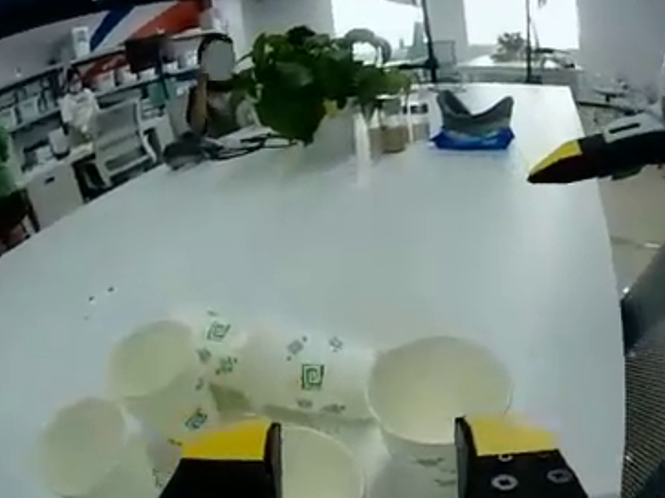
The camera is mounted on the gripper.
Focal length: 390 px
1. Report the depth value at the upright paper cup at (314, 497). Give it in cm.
Roughly 14.6 cm.
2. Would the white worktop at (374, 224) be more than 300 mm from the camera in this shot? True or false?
True.
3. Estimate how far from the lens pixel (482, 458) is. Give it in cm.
Roughly 7.3 cm.
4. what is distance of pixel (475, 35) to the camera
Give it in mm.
Roughly 4695 mm.
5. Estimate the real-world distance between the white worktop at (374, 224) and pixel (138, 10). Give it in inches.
Roughly 243.4 in.
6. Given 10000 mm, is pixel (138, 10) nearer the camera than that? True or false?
True.
